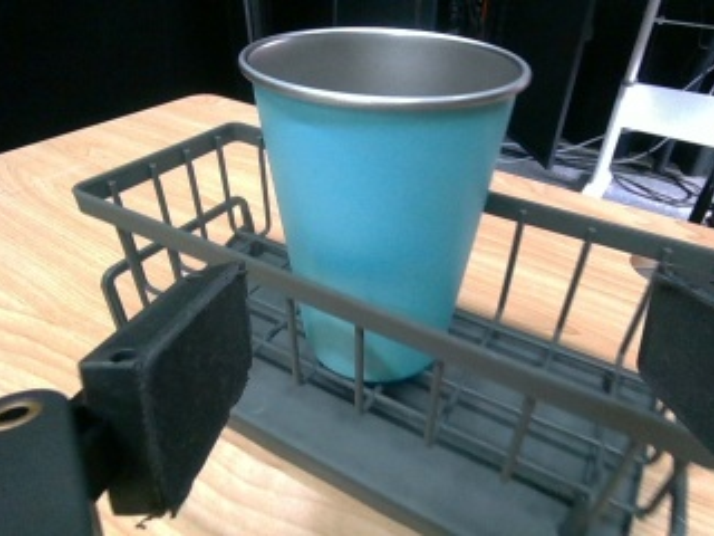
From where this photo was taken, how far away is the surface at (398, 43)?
7.2in

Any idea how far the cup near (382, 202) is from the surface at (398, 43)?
3.3in

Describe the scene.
A turquoise cup with a silver rim stands in a dark grey wire basket on a light wood-grain table. Black gripper fingers are visible at the left and right edges. The background is mostly dark, with a white frame and some cables on the floor.

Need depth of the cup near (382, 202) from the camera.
5.2in

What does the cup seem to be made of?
It seems to be made of metal with a coloured coating on the outside.

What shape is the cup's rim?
Round

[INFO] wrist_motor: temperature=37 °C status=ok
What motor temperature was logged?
37 °C

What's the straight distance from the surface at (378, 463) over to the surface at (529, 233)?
9.3in

